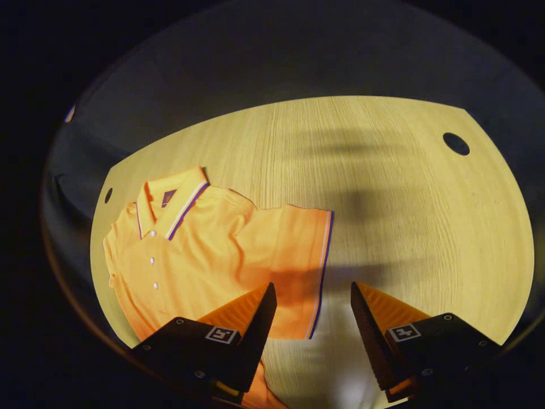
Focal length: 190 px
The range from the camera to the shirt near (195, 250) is 19.9 cm.
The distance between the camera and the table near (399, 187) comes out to 16.3 cm.
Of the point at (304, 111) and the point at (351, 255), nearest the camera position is the point at (351, 255).
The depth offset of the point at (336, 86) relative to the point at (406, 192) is 7.9 cm.
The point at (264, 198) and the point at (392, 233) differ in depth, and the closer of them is the point at (392, 233).
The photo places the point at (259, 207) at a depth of 20.3 cm.
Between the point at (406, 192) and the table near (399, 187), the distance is 1.1 cm.
